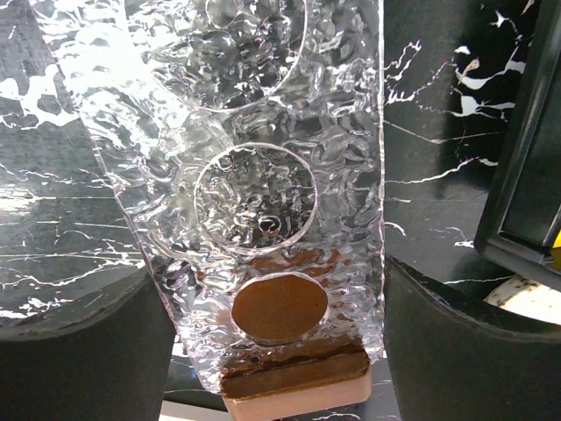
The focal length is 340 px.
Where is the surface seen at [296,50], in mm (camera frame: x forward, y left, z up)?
(80, -3, 38)

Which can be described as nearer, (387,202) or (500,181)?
(500,181)

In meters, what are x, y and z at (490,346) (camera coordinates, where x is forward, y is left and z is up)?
(0.065, -0.039, -0.025)

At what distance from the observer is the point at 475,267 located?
20.3cm

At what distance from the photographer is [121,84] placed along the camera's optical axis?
80 millimetres

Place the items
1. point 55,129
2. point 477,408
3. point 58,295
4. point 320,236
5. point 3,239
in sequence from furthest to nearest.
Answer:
1. point 58,295
2. point 3,239
3. point 55,129
4. point 320,236
5. point 477,408

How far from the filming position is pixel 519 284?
0.616 ft

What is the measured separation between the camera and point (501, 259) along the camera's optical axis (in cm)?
15.2

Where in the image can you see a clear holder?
(263, 202)

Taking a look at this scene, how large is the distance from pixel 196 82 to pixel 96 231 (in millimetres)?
141

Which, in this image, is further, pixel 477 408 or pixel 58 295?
pixel 58 295

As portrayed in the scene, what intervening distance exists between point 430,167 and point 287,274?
0.101m

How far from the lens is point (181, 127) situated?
8.6cm

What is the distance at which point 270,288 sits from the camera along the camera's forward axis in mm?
114

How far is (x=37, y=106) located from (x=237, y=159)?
0.121 m

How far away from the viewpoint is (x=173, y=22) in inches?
2.96

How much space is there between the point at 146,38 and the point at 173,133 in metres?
0.022

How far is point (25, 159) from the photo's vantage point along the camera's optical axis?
165 mm
